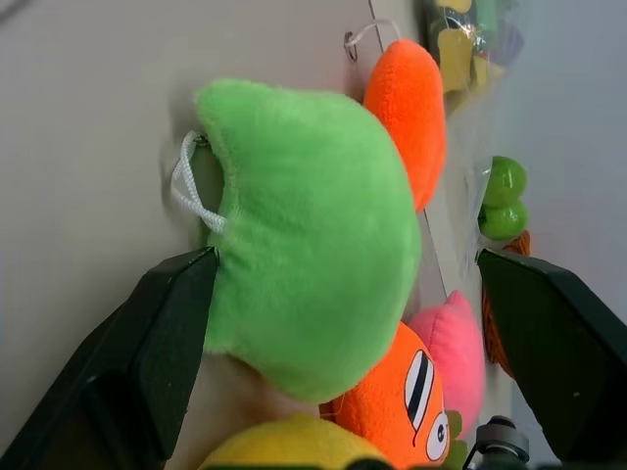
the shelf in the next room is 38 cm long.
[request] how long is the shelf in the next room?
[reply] the shelf in the next room is 38 cm long.
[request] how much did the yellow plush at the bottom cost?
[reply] i can't tell its price from the photo.
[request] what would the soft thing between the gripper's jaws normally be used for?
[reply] playing with or decoration
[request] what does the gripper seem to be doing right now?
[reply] it seems to be picking up a green plush toy from among some others.
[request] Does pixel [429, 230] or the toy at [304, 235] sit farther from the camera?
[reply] Pixel [429, 230].
